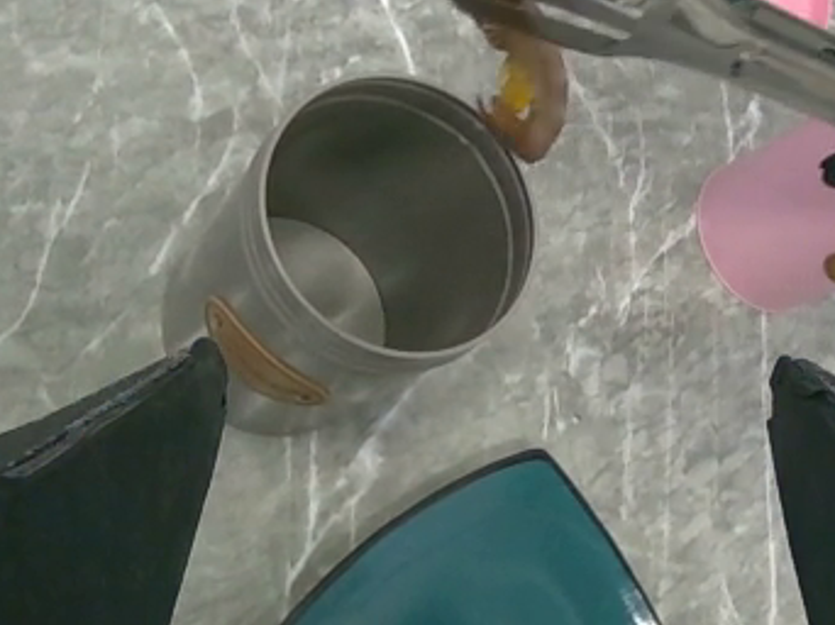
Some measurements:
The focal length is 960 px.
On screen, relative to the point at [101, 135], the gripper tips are lower.
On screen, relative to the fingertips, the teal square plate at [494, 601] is lower.
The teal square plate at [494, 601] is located 0.33 metres from the end effector's fingertips.
